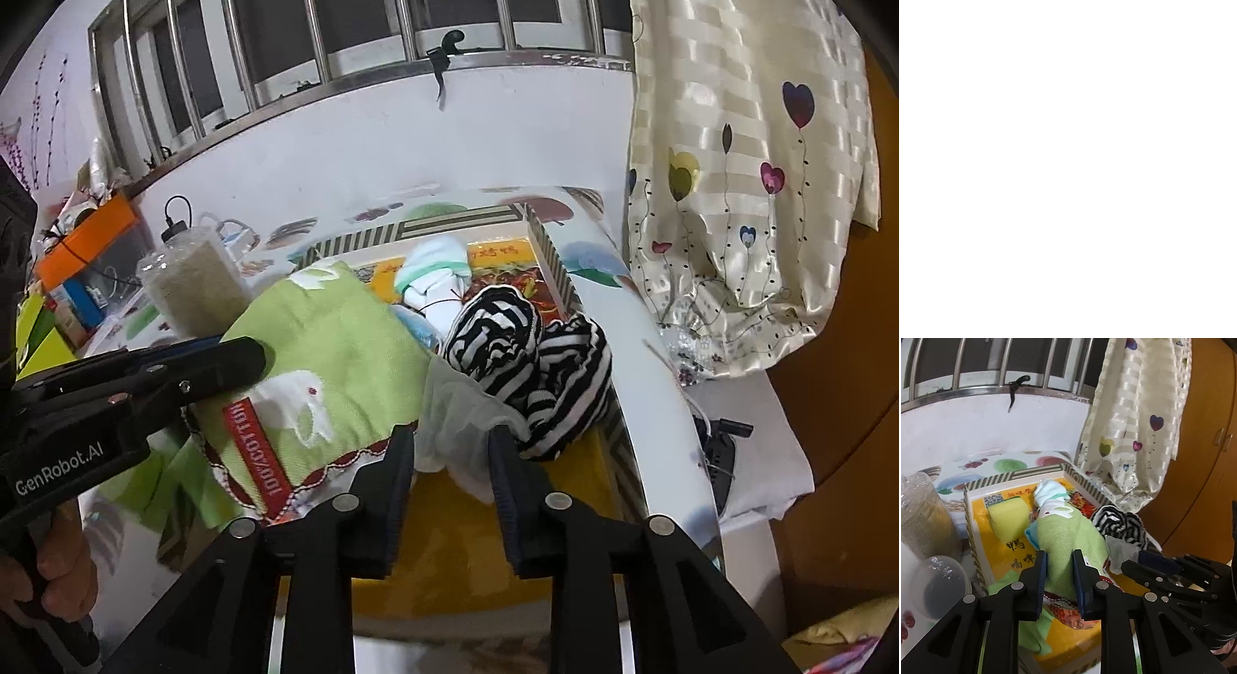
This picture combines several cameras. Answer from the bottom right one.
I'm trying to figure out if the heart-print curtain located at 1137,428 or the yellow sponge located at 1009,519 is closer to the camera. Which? the yellow sponge
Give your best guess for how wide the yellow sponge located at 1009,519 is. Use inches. 2.1 in
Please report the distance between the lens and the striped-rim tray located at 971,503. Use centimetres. 26.8 cm
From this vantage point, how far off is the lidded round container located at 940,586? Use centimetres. 10.5 cm
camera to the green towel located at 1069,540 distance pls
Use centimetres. 12.5 cm
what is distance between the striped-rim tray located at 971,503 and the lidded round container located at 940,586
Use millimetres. 192 mm
